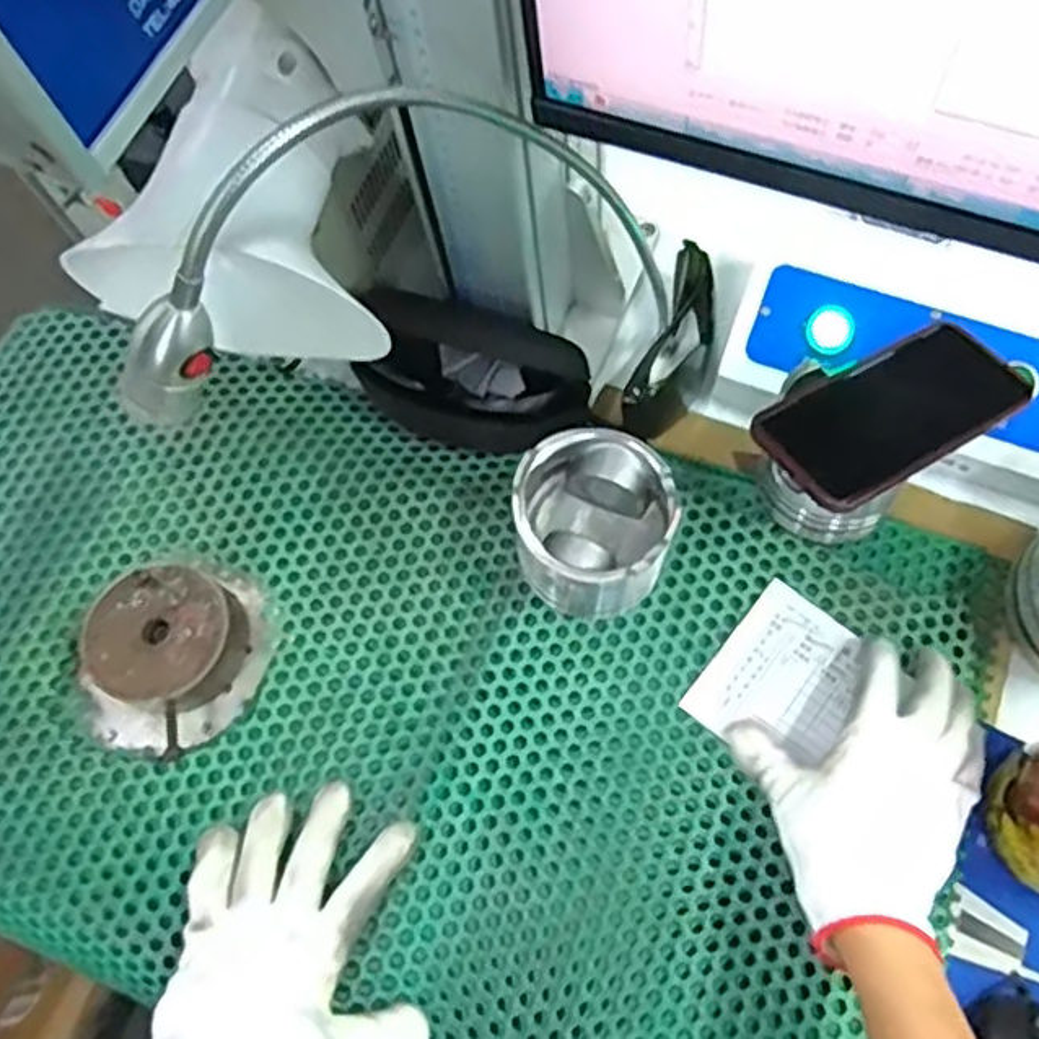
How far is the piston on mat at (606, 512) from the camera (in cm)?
54.1
